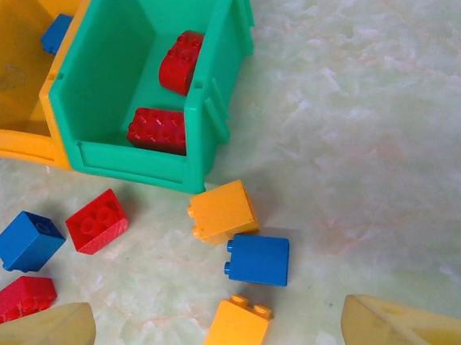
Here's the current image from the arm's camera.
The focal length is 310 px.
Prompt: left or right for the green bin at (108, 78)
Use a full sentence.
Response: To center on the green bin at (108, 78), the arm must translate left.

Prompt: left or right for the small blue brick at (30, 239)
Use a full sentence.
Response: To center on the small blue brick at (30, 239), the arm must translate left.

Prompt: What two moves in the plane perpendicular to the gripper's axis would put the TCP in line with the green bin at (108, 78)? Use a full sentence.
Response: Aligning the claw with the green bin at (108, 78) in gripper coordinates takes 92 mm left and 48 mm up.

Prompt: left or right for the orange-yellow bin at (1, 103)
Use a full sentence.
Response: To center on the orange-yellow bin at (1, 103), the arm must translate left.

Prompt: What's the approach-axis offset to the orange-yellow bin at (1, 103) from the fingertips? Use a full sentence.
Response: Looking down the gripper's axis, the fingertips are behind the orange-yellow bin at (1, 103) by 247 mm.

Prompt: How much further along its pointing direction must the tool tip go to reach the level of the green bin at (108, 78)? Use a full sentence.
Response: For the fingertips to be even with the green bin at (108, 78), the arm must advance 218 mm.

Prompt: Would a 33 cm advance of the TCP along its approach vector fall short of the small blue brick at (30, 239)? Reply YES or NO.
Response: NO

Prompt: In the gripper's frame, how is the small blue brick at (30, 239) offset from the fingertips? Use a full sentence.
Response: The hand-frame displacement from the fingertips to the small blue brick at (30, 239) is 149 mm left, 70 mm down and 144 mm forward.

